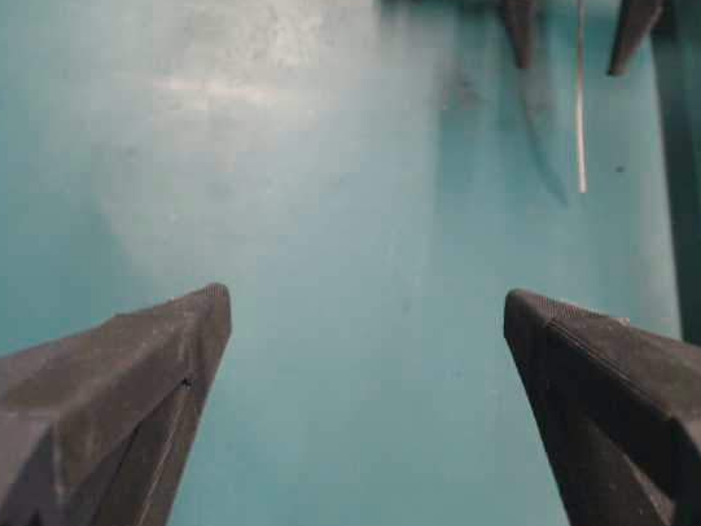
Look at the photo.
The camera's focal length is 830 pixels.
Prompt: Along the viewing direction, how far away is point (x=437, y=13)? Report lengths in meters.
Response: 0.395 m

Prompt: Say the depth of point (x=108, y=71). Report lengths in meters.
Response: 0.364 m

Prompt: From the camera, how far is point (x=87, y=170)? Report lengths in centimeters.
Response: 33.0 cm

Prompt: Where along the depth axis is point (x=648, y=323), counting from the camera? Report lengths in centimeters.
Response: 30.0 cm

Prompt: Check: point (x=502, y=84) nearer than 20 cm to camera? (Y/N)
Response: N

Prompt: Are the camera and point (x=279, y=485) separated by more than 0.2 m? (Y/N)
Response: Y

